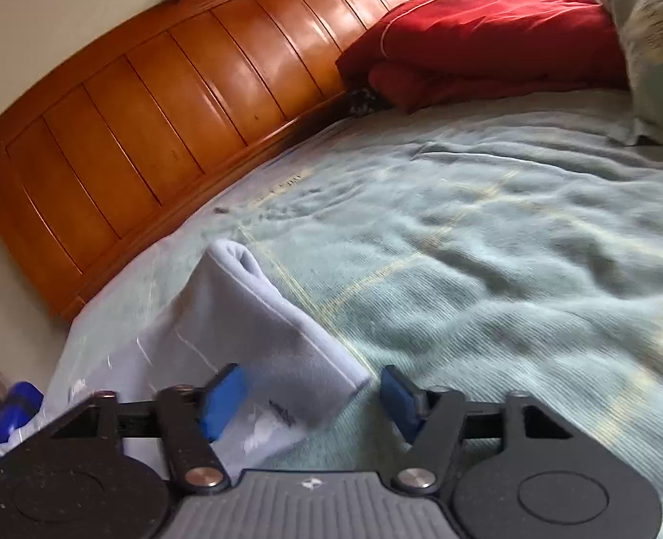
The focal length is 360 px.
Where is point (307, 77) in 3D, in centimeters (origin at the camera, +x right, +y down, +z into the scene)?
(-5.7, -50.3, 84.5)

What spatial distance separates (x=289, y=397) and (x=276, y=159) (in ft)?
2.440

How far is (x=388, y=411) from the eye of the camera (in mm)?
120

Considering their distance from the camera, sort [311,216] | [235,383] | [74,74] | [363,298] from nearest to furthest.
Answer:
1. [235,383]
2. [363,298]
3. [311,216]
4. [74,74]

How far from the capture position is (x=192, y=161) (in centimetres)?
76.2

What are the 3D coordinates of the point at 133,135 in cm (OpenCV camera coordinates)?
(-44.7, -31.4, 69.0)

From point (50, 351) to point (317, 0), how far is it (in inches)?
49.26

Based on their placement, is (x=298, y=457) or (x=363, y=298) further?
(x=363, y=298)

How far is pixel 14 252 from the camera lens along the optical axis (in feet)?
1.935

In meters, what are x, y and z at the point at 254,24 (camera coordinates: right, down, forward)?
(-0.189, -0.644, 0.765)

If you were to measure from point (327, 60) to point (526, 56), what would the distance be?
2.024 ft

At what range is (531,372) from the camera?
121 millimetres

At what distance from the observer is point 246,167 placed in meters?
0.815

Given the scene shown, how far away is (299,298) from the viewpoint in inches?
9.51

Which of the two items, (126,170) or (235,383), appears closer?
(235,383)

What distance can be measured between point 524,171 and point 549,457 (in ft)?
0.818

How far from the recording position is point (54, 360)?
76.9cm

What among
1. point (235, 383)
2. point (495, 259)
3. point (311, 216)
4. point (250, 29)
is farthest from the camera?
point (250, 29)

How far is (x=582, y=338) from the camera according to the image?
12.0cm

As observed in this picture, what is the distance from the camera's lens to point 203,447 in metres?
0.063

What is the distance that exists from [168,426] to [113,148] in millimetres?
820

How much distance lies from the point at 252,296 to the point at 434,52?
1.777ft

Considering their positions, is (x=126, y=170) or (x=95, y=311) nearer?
(x=95, y=311)
